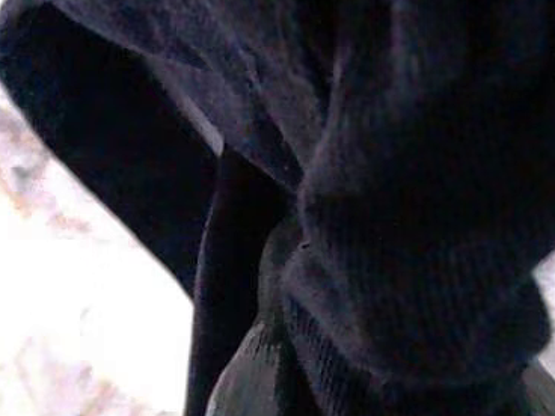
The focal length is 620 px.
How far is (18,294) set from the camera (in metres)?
0.813

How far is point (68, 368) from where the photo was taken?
0.766 meters

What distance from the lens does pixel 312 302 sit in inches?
2.38

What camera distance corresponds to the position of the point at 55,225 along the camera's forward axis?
2.731 ft

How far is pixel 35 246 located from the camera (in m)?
0.830

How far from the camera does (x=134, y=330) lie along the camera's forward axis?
0.762m

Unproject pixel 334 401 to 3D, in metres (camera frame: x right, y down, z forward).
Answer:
(0.005, 0.019, 0.058)

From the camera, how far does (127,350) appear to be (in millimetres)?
756

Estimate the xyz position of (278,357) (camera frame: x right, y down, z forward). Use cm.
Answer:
(0.0, 1.6, 6.4)

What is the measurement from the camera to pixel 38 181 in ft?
2.816

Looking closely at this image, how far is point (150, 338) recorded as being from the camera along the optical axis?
754 mm
